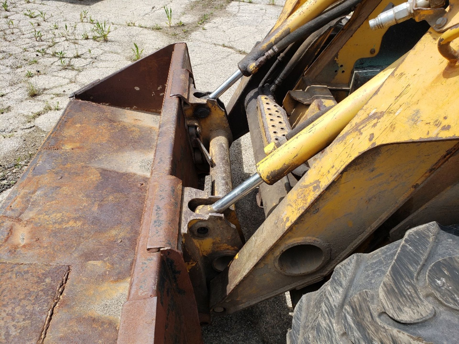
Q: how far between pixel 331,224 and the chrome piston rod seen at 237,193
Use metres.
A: about 0.48 metres
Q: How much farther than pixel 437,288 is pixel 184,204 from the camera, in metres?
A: about 0.77 metres
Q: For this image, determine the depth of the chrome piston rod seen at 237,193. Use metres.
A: about 2.36 metres
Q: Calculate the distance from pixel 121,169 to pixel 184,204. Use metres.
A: about 0.75 metres
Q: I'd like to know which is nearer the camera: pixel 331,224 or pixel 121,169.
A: pixel 331,224
